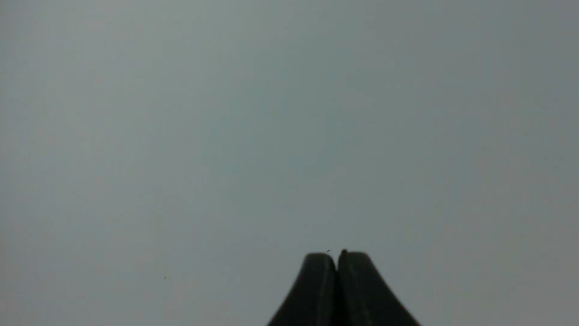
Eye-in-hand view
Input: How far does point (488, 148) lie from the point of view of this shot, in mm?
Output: Roughly 295 mm
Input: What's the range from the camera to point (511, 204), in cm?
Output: Roughly 29.3 cm
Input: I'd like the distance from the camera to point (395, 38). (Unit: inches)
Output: Roughly 12.0 in
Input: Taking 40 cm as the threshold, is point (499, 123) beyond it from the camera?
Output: No
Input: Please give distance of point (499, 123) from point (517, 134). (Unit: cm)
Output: Roughly 1.2 cm
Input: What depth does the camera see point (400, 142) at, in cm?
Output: Roughly 30.5 cm
